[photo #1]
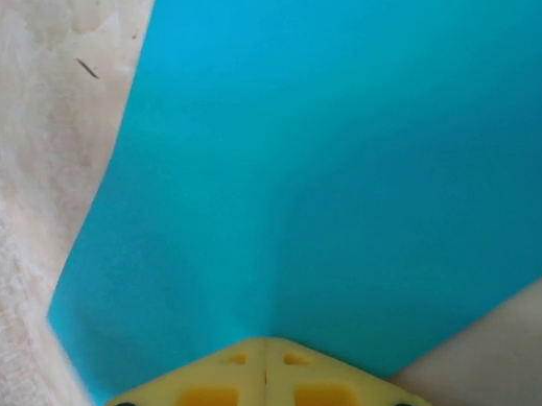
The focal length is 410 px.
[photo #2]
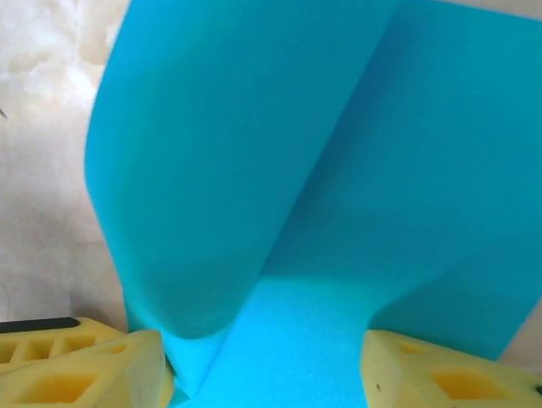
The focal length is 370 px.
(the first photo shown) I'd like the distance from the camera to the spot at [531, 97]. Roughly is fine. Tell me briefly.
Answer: Roughly 52 millimetres.
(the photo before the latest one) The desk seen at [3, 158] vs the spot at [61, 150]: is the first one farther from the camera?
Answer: yes
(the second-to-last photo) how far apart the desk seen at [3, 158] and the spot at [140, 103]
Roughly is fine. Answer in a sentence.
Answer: The distance is about 145 millimetres.
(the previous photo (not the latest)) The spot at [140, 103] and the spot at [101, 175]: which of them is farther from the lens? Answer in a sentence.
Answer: The spot at [101, 175] is the farther one.
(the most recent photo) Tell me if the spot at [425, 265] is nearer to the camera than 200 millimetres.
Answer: yes
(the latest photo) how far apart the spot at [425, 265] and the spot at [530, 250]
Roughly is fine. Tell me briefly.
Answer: Close to 20 millimetres.
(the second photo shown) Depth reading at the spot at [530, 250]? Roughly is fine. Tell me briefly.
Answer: Maybe 73 millimetres.
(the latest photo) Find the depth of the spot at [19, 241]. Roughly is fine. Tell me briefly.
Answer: About 151 millimetres.
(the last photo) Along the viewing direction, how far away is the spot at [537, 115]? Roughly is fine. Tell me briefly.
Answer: Approximately 67 millimetres.
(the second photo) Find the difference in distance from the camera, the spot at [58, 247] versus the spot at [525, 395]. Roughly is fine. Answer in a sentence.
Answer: It's 80 millimetres deeper.
